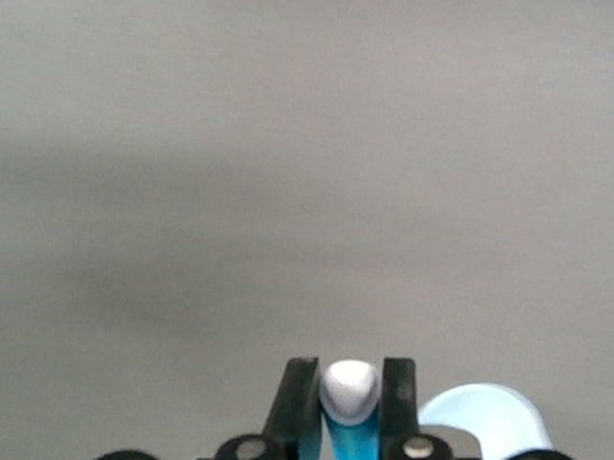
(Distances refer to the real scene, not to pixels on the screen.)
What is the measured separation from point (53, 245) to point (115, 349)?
2.77 inches

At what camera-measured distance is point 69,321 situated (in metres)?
0.416

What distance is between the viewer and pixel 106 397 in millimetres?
428

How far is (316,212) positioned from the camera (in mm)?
389

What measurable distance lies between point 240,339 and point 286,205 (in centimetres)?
8.5

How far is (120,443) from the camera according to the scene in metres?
0.436

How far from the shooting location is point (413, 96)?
1.206ft

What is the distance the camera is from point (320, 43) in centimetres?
36.3

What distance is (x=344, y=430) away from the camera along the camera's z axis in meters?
0.155

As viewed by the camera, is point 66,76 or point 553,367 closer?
point 66,76

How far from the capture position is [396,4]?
1.164 feet

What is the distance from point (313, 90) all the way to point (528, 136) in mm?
123

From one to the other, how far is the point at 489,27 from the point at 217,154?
0.165m

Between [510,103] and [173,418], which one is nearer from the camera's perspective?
[510,103]

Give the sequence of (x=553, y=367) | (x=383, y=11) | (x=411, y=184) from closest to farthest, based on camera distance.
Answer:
1. (x=383, y=11)
2. (x=411, y=184)
3. (x=553, y=367)

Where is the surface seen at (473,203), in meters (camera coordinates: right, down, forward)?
(0.095, -0.015, 0.382)

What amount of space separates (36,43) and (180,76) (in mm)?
78

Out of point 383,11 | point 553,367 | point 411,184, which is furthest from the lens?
point 553,367

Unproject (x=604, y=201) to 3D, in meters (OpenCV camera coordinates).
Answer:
(0.171, -0.016, 0.377)

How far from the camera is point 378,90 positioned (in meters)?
0.368

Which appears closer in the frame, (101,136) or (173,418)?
(101,136)

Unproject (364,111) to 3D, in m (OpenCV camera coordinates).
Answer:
(0.032, -0.065, 0.372)

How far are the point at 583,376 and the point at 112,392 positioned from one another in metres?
0.282
